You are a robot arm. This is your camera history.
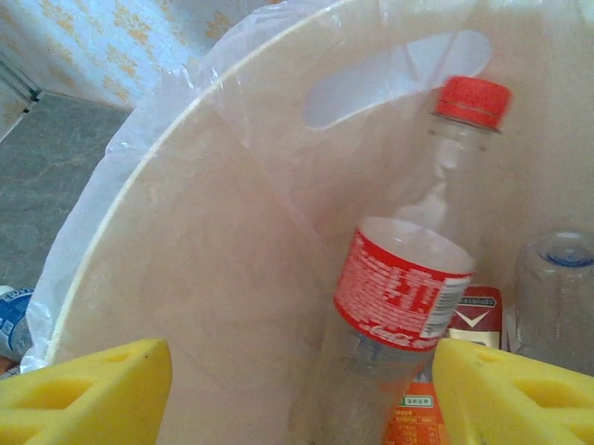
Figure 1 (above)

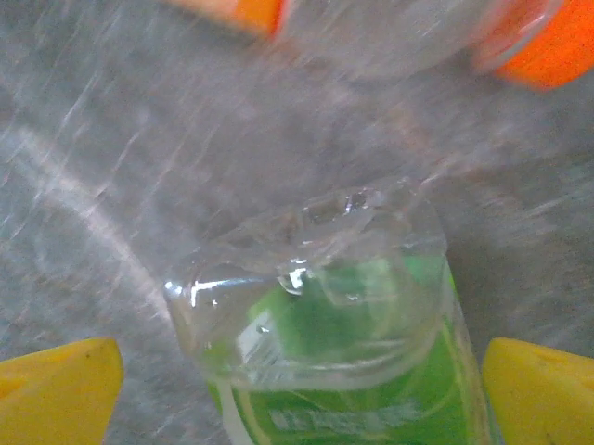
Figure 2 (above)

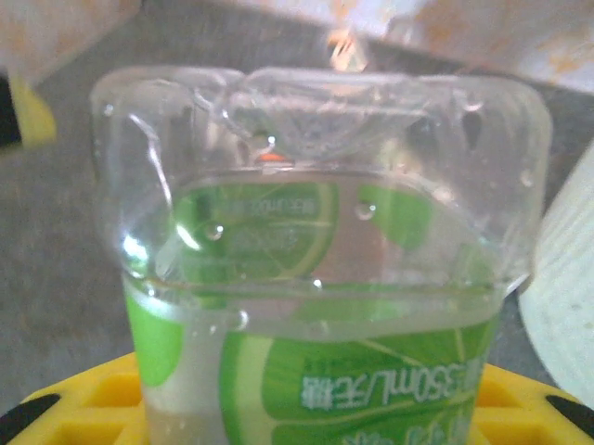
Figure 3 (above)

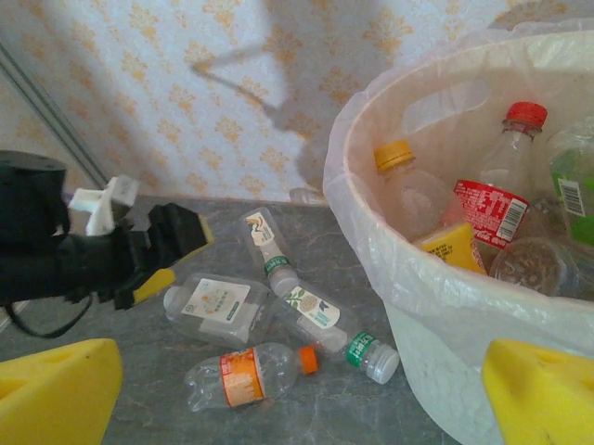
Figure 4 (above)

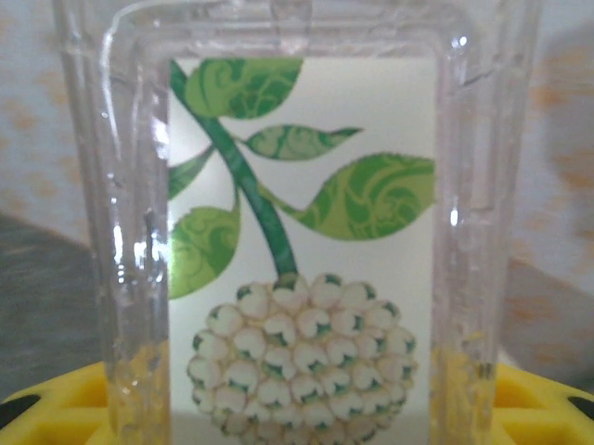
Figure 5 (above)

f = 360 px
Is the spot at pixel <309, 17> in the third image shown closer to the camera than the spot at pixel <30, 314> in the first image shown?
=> no
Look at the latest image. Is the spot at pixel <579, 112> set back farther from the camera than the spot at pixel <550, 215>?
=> no
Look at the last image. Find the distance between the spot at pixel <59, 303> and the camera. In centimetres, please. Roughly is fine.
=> 54 cm
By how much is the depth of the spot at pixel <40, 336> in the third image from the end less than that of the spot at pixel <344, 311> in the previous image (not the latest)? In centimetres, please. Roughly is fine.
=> 11 cm
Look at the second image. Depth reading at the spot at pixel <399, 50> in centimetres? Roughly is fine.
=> 11 cm
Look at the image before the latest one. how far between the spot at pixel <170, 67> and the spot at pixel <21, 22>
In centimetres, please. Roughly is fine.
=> 30 cm
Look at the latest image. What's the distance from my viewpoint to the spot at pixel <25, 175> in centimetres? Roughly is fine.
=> 56 cm
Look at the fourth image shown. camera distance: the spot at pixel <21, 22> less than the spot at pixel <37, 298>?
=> no
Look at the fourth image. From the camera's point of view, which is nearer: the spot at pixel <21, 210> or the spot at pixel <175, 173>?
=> the spot at pixel <21, 210>
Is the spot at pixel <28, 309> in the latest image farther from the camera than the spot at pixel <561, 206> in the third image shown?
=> yes
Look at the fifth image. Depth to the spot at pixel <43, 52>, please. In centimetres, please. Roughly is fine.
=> 42 cm
